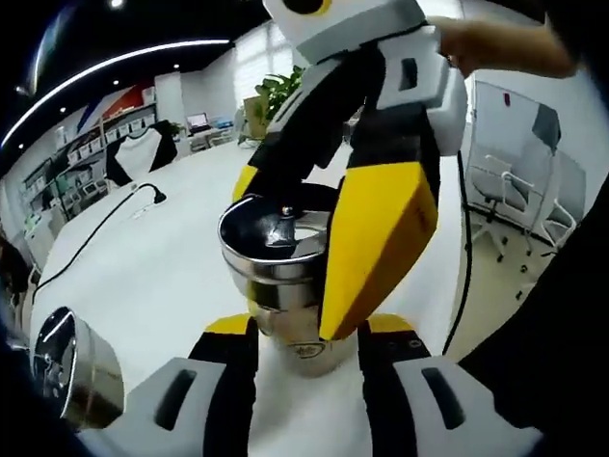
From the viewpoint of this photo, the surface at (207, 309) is 17.5 cm away.
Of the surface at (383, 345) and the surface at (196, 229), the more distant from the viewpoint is the surface at (196, 229).
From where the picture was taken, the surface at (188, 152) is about 370.2 cm away.
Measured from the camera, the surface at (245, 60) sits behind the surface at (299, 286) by 265.0 cm.
